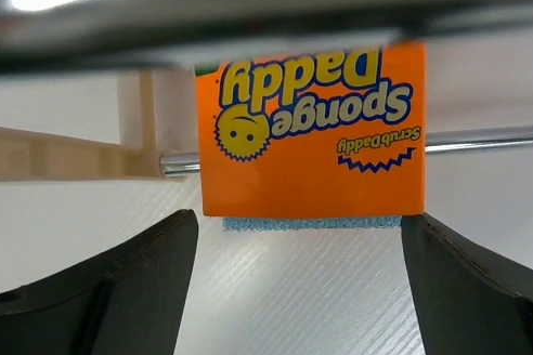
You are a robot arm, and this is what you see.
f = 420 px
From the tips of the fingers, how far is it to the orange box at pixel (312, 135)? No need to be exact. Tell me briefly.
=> About 39mm straight-line.
